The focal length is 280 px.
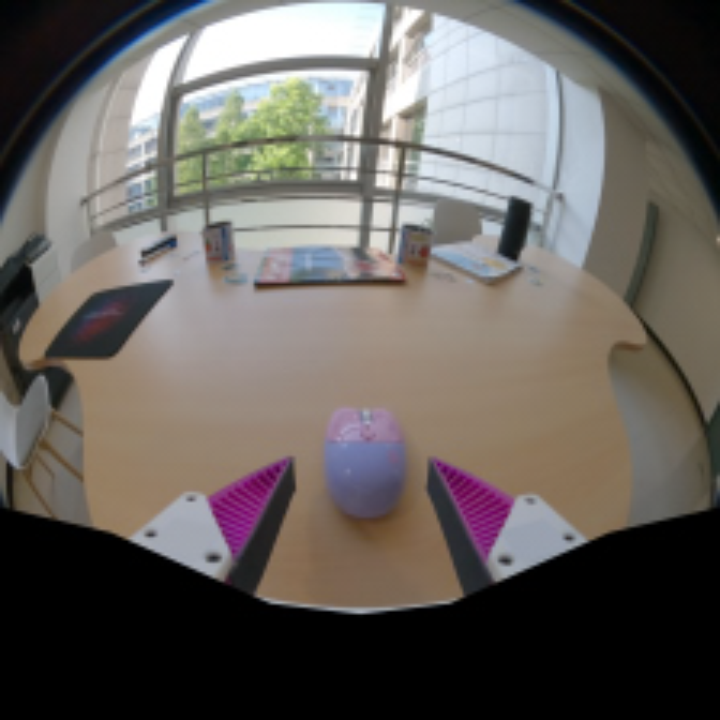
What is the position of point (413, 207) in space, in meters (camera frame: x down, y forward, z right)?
(-1.052, 1.728, 0.364)

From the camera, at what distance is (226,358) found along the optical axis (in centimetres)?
31.3

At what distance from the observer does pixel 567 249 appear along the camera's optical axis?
64.81 inches

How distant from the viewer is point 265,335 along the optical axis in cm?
35.3

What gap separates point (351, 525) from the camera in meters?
0.185

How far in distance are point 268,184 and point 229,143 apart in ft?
1.455

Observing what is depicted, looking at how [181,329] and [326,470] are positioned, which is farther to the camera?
[181,329]

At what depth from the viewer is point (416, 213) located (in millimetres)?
1764

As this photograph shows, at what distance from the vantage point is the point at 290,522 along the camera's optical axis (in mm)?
181

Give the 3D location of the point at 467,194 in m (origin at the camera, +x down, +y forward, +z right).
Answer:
(-1.223, 1.719, 0.796)

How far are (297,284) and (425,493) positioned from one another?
0.392 meters

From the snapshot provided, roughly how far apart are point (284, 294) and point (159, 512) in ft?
1.215

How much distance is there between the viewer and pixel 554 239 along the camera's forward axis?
1.765m

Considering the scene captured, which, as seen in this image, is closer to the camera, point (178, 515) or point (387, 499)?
point (178, 515)

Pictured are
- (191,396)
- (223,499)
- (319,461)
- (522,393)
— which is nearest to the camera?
(223,499)

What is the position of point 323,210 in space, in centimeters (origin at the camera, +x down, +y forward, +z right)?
(-100.6, 170.9, -25.4)

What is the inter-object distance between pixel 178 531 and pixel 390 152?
2009 mm

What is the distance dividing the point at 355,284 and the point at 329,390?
0.258m

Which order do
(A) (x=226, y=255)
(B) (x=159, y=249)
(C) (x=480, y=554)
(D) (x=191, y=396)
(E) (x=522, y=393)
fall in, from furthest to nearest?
(B) (x=159, y=249) > (A) (x=226, y=255) > (E) (x=522, y=393) > (D) (x=191, y=396) > (C) (x=480, y=554)

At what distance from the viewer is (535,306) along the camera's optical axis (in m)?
0.518

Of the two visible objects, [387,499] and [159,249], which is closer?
[387,499]

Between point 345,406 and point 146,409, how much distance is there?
223mm

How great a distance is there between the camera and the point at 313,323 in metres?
0.384
